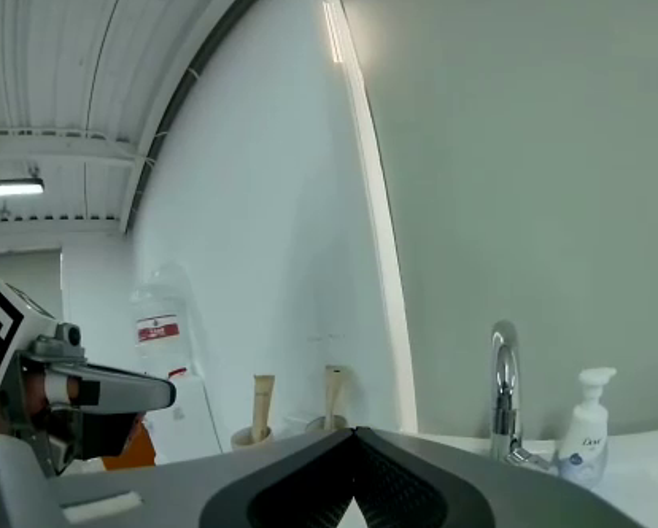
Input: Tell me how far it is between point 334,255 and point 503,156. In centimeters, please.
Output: 41.2 centimeters.
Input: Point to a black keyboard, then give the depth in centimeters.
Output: Not in this picture.
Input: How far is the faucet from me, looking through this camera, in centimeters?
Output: 14.0 centimeters.
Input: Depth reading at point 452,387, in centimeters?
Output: 43.9 centimeters.
